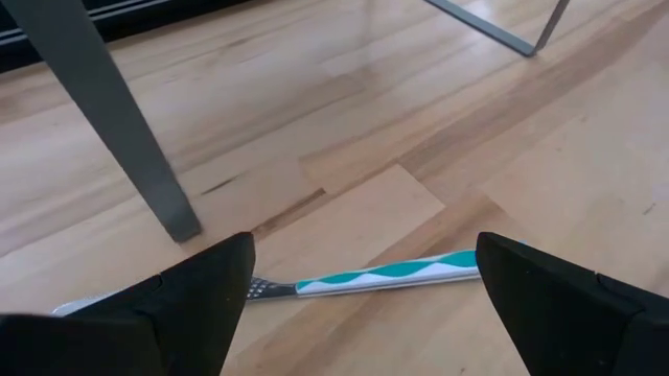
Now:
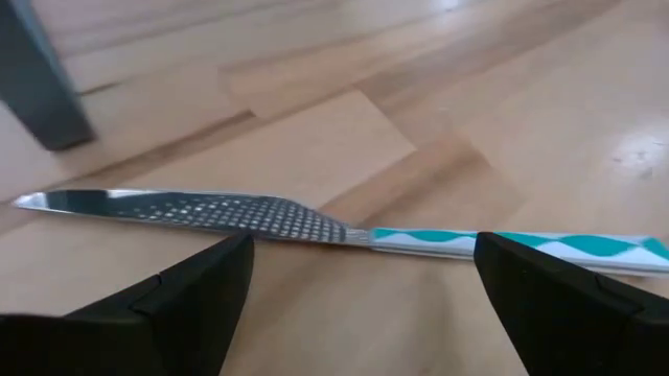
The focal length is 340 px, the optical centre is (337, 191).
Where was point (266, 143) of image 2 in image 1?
[335, 212]
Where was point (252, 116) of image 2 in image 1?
[324, 193]
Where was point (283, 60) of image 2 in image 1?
[341, 146]
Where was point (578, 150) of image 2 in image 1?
[584, 194]
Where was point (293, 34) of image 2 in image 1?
[346, 125]
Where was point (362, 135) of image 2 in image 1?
[403, 199]
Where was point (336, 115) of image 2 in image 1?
[382, 186]
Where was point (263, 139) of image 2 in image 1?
[333, 209]
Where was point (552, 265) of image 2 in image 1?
on the gripper
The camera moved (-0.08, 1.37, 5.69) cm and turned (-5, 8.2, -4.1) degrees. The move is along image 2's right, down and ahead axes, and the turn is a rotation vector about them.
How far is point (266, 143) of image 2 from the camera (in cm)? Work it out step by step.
In image 1: (335, 212)
Lens distortion: small
Corrected for the turn = (335, 212) rotated by (5, -8.2, 4.1) degrees = (286, 180)
Parallax in y = 180 - 143 = 37 px
Pixels from centre = 180 - 191 = -11 px
Depth = (focal length * move down - pixels from centre * move ahead) / parallax = (340 * 1.37 - (-11) * 5.69) / 37 = (465.8 - (-62.59)) / 37 = 528.39 / 37 = 14.3 cm
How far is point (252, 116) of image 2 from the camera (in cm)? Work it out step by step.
In image 1: (324, 193)
Lens distortion: small
Corrected for the turn = (324, 193) rotated by (5, -8.2, 4.1) degrees = (276, 160)
Parallax in y = 160 - 116 = 44 px
Pixels from centre = 160 - 191 = -31 px
Depth = (focal length * move down - pixels from centre * move ahead) / parallax = (340 * 1.37 - (-31) * 5.69) / 44 = (465.8 - (-176.39)) / 44 = 642.19 / 44 = 14.6 cm
